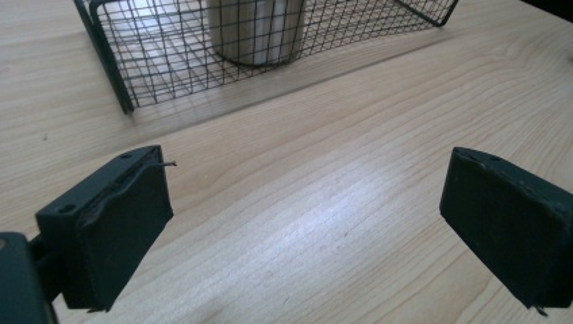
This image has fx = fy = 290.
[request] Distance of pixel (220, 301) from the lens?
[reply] 0.140 meters
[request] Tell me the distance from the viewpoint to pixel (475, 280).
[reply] 0.158 meters
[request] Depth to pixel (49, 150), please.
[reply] 0.187 meters
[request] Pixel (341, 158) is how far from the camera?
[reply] 0.205 meters
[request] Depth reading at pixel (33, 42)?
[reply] 0.258 meters
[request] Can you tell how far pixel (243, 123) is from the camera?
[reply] 0.218 meters
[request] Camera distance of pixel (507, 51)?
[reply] 0.332 meters
